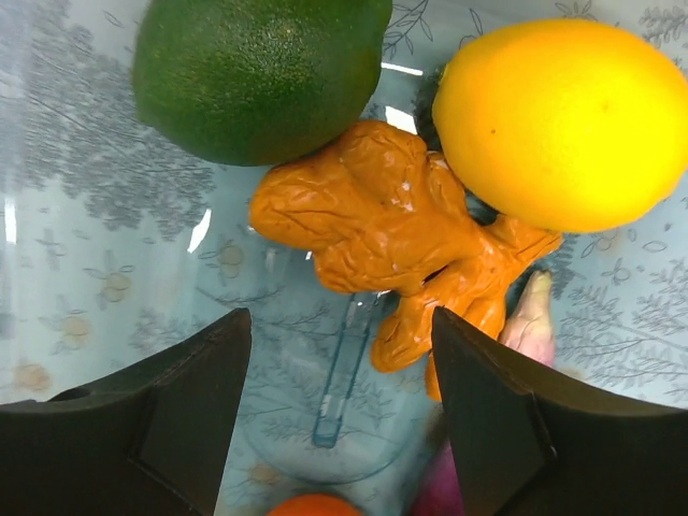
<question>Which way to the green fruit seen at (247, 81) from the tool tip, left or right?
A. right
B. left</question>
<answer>B</answer>
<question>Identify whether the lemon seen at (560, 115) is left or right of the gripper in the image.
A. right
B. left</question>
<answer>A</answer>
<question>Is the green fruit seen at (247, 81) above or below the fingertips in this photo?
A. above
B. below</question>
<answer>A</answer>
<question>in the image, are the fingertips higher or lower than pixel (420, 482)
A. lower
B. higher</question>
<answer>B</answer>
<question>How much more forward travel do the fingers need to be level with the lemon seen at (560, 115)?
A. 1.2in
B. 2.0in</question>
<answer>A</answer>
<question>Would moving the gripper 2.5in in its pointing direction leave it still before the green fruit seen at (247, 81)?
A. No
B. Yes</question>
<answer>A</answer>
